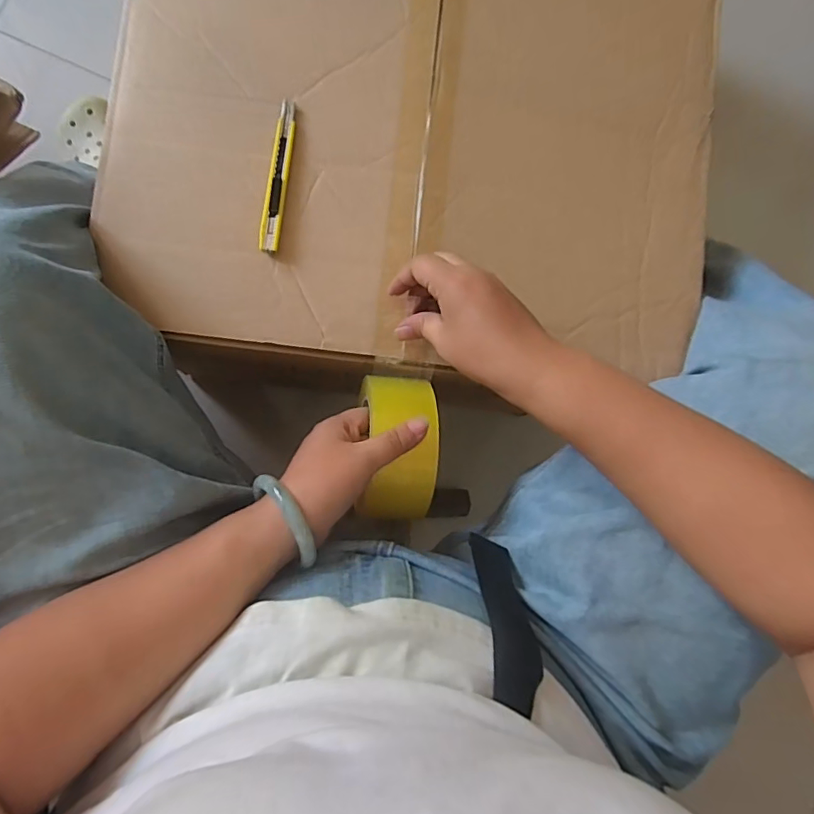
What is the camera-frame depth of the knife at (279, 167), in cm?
42.3
